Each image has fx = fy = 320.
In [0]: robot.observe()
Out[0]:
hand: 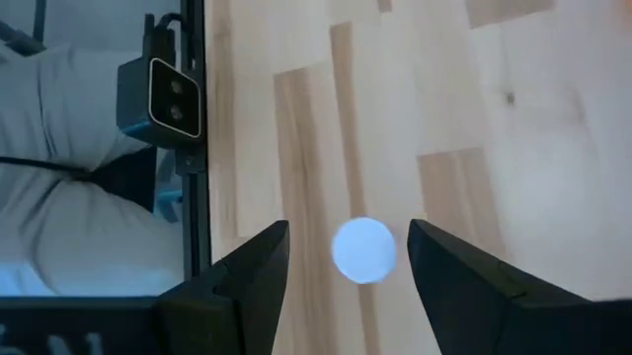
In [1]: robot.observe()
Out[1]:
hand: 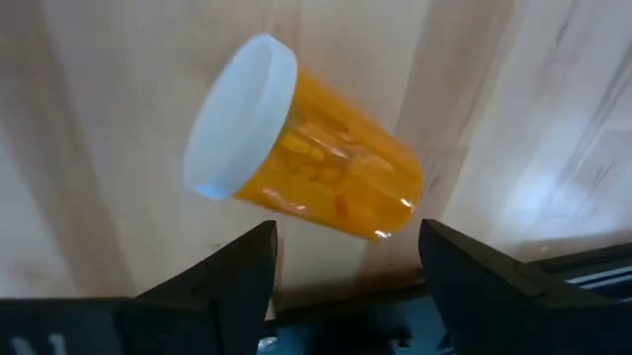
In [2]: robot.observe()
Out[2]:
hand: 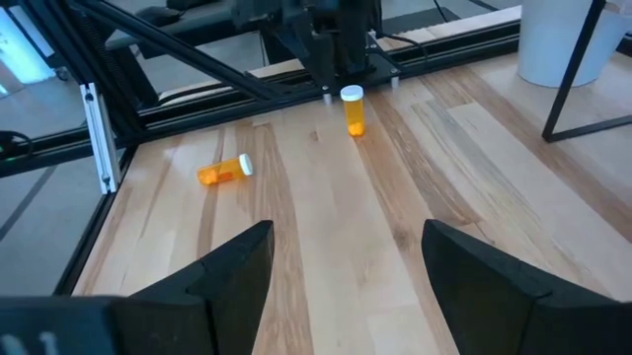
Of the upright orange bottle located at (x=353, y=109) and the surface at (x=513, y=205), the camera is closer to the surface at (x=513, y=205).
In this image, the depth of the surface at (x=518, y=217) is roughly 291 millimetres.
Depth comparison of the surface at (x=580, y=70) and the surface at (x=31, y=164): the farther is the surface at (x=31, y=164).
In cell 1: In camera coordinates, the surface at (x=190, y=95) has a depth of 100 millimetres.
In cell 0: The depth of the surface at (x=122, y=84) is 197 millimetres.
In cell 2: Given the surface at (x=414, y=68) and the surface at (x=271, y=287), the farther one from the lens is the surface at (x=414, y=68).
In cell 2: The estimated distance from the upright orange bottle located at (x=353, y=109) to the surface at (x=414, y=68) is 174 millimetres.
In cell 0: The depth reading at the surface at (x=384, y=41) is 210 millimetres.
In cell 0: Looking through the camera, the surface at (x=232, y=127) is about 232 millimetres away.
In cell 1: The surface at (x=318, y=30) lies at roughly 101 millimetres from the camera.
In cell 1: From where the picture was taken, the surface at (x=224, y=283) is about 63 millimetres away.
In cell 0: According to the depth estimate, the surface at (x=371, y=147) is 202 millimetres from the camera.
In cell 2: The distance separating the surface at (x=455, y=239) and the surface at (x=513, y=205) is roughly 257 millimetres.
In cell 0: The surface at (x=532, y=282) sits 64 millimetres from the camera.
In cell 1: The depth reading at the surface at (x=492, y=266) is 71 millimetres.
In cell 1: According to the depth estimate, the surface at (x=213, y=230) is 135 millimetres from the camera.
